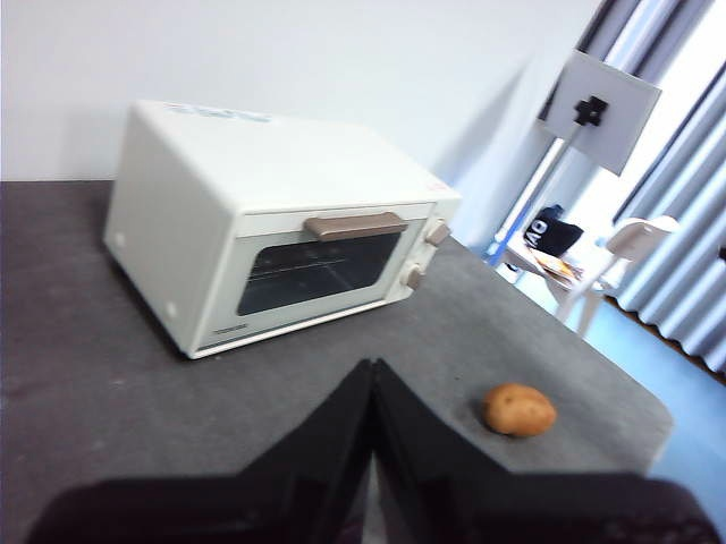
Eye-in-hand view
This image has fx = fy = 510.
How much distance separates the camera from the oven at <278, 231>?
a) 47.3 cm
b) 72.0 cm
a)
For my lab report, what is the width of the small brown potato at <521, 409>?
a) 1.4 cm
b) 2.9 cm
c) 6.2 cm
c)
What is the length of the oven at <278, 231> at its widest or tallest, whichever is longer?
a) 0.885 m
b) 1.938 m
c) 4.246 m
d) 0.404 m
d)
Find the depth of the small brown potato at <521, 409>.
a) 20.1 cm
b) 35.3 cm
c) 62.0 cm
c)
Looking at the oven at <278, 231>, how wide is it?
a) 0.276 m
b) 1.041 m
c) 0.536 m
a)
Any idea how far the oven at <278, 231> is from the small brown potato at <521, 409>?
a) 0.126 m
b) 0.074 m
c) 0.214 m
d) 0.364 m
d)
